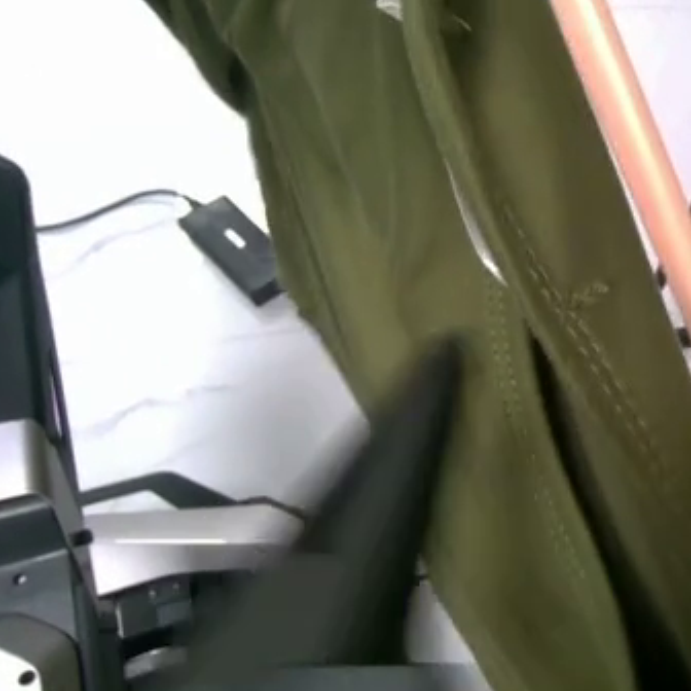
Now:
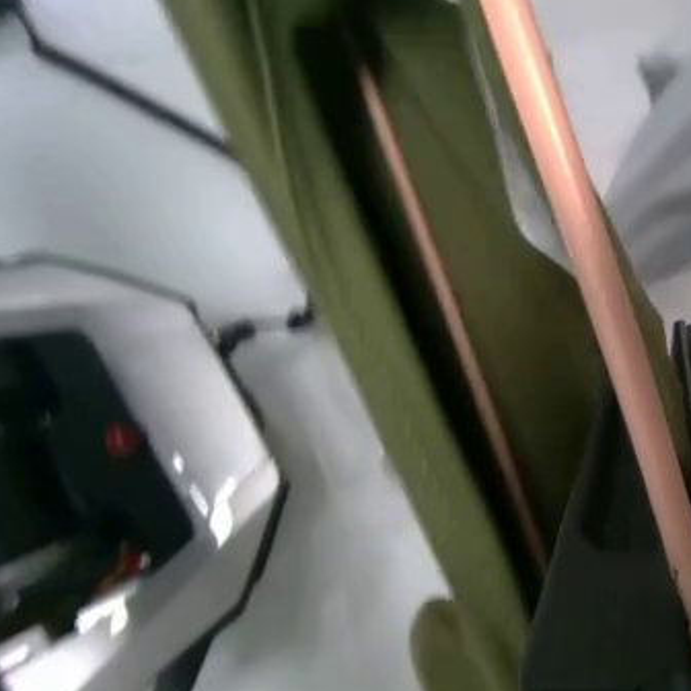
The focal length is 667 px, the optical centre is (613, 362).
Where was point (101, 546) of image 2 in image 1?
out of view
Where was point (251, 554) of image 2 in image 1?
out of view
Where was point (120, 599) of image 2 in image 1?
out of view
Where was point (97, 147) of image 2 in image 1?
[324, 389]
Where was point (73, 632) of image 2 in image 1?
out of view
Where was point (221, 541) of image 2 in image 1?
out of view
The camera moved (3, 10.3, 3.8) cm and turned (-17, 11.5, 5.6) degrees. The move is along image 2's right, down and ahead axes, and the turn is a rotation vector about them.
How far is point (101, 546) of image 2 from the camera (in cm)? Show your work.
Match in image 1: out of view, so can't triangulate
Estimated depth ≈ 71.7 cm
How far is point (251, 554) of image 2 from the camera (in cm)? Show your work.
Match in image 1: out of view, so can't triangulate
Estimated depth ≈ 75.6 cm
